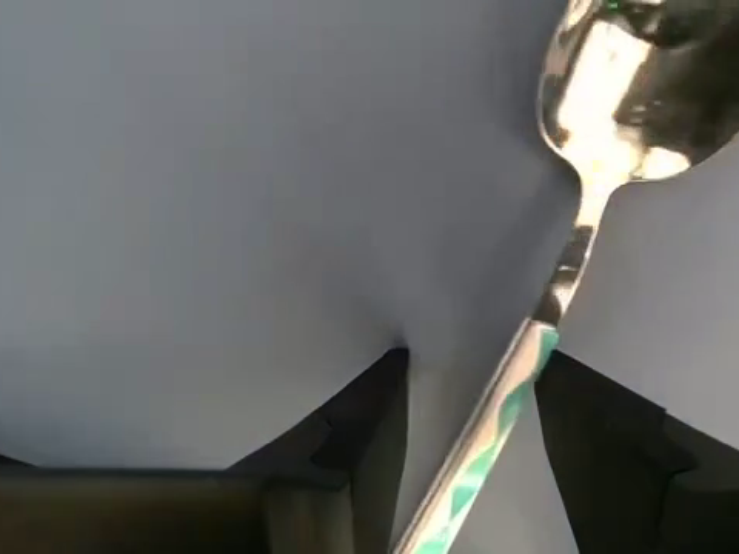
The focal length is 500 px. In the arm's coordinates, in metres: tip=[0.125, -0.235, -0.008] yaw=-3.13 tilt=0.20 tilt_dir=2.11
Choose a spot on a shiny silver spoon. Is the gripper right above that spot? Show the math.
Shiny silver spoon: pixel (664, 68)
Spot straight below the gripper: (470, 369)
Gap right in the image ~ 0.027 m
Gap up in the image ~ 0.061 m
Image right, in the arm's axes = (cos(yaw), sin(yaw)) = (cos(-3.13), sin(-3.13)) = (-1.000, -0.012)
Image up, in the arm's axes = (-sin(yaw), cos(yaw)) = (0.012, -1.000)
Move = gap right * image right + gap up * image up = 0.027 * (-1.000, -0.012) + 0.061 * (0.012, -1.000) = (-0.026, -0.061) m
Goal = tip + move = (0.125, -0.235) + (-0.026, -0.061) = (0.099, -0.296) m
Length of the move = sqrt((-0.026)**2 + (-0.061)**2) = 0.066 m
Lined up (within 0.02 m)? 0.066 >= 0.02, so no
